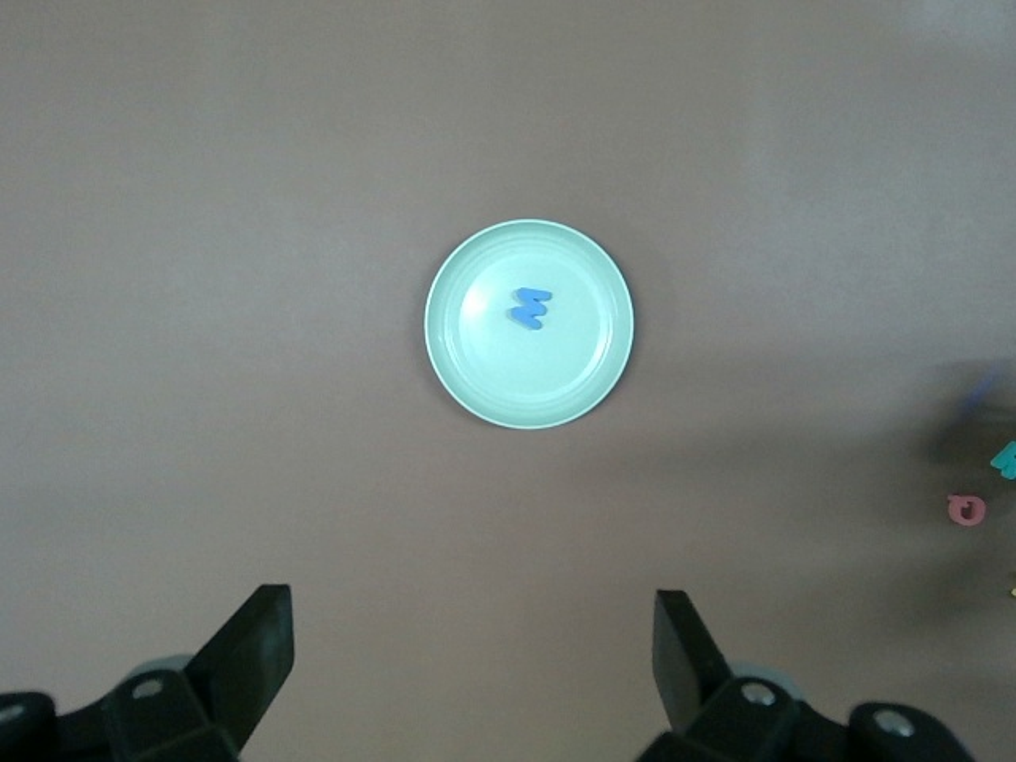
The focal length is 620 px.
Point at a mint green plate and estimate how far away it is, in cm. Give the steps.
Position in the image: (527, 321)
Edge pixels: (528, 219), (528, 427)
Apparent size = 427 - 219 = 208 px
True size ≈ 19.9 cm
Distance = focal length · true size / apparent size = 620 · 19.9 / 208 = 59.3 cm
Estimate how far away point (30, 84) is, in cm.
58.9
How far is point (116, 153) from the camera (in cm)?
59.6
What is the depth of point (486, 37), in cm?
58.2
